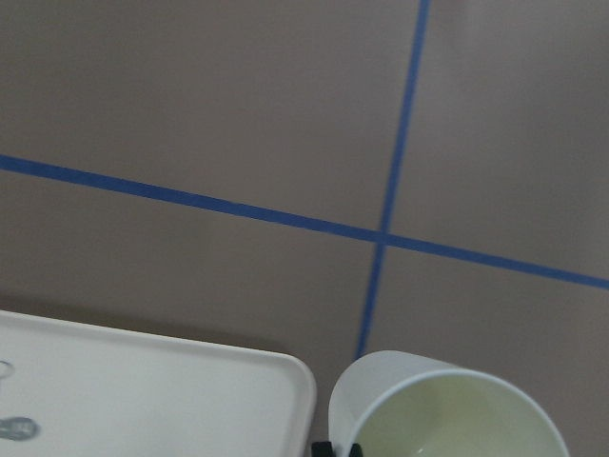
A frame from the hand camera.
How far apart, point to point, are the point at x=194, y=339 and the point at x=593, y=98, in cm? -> That's roughly 47.4 cm.
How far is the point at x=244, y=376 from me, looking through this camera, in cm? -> About 35.2 cm from the camera.
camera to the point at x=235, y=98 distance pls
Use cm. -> The camera is 35.9 cm from the point at x=235, y=98.
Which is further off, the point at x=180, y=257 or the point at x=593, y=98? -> the point at x=593, y=98
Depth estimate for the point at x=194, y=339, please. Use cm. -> 34.3 cm or so.
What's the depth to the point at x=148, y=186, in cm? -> It's about 33.7 cm away.
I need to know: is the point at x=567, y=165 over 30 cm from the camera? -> Yes.
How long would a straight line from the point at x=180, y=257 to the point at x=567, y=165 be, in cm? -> Straight line: 39.8 cm.
